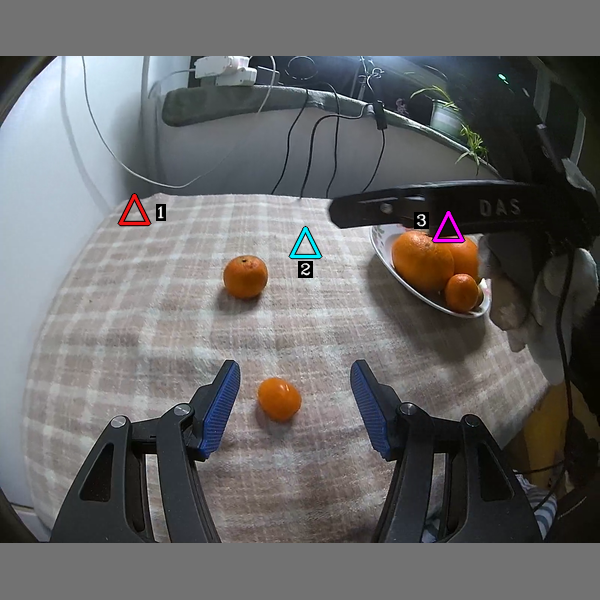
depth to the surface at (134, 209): 0.277 m
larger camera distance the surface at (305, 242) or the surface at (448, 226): The surface at (305, 242)
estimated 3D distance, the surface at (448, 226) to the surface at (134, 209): 0.396 m
